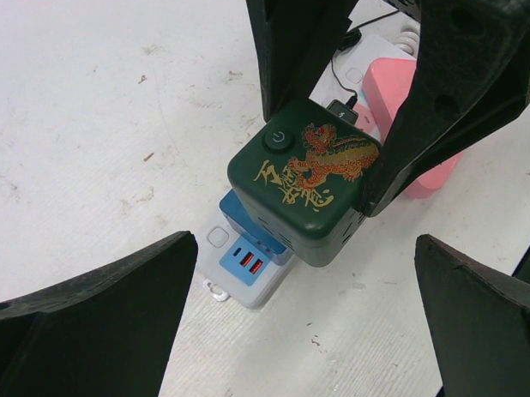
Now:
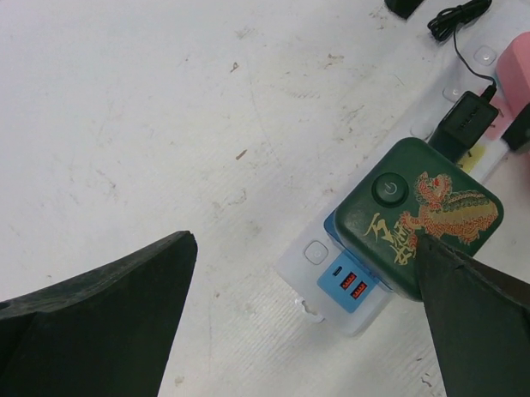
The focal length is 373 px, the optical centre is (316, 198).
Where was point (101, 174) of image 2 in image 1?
[1, 177]
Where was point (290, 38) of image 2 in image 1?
[194, 56]
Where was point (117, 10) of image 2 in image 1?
[19, 21]
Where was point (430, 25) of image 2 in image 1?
hidden
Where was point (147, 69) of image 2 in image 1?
[53, 78]
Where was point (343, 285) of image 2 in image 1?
[242, 263]
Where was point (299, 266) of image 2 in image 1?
[202, 248]
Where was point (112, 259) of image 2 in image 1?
[13, 258]
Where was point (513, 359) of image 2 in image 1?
on the gripper
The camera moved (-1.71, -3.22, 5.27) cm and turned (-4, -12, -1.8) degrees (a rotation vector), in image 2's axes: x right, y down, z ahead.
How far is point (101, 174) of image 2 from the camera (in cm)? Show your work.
Match in image 1: (1, 177)
Lens distortion: too large to triangulate
Depth by eye ≈ 34.9 cm
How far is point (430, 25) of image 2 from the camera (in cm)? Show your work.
Match in image 1: hidden, so can't triangulate
Depth by eye ≈ 33.2 cm
